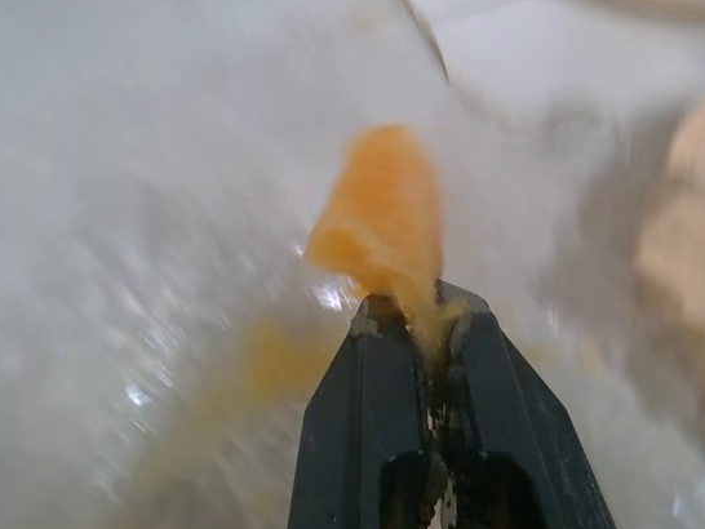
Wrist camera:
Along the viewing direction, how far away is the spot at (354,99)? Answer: 6.8 in.
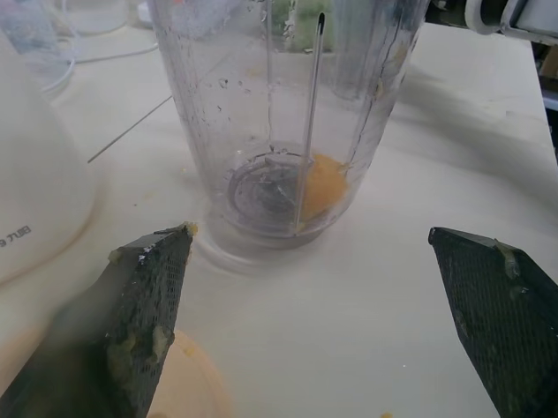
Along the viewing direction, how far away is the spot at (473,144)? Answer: 12.8 in.
